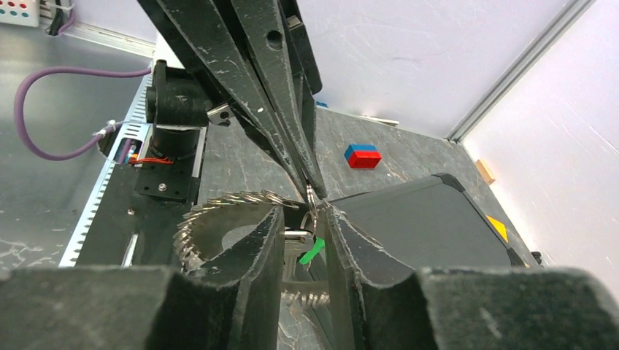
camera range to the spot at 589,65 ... 66.8 cm
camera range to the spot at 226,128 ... 58.6 cm
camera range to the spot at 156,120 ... 39.4 cm
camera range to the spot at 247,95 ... 15.3 cm
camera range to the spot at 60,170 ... 41.0 cm
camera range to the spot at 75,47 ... 57.8 cm
